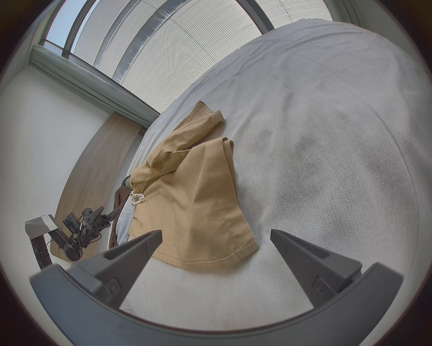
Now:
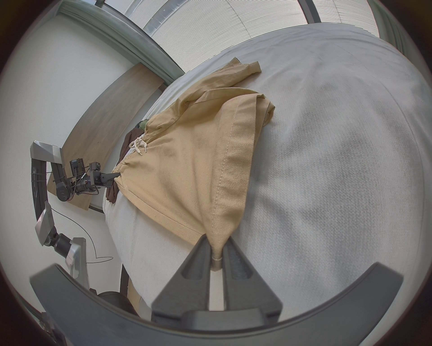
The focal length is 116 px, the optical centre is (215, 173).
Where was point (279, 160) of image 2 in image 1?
[257, 255]
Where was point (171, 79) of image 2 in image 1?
[148, 122]
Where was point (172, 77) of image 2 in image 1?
[148, 120]
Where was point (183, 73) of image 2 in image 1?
[158, 114]
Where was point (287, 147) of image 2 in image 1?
[263, 240]
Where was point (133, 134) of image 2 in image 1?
[122, 193]
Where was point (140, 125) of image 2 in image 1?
[126, 184]
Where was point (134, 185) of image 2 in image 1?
hidden
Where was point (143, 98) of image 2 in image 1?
[125, 148]
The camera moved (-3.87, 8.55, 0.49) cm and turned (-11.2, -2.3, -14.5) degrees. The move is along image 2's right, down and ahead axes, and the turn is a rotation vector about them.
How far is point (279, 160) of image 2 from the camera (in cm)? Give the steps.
Same point in image 1: (257, 255)
Lens distortion: too large to triangulate
Estimated depth: about 11.0 cm
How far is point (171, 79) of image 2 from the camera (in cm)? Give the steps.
Same point in image 1: (148, 122)
Lens distortion: too large to triangulate
Estimated depth: about 104.4 cm
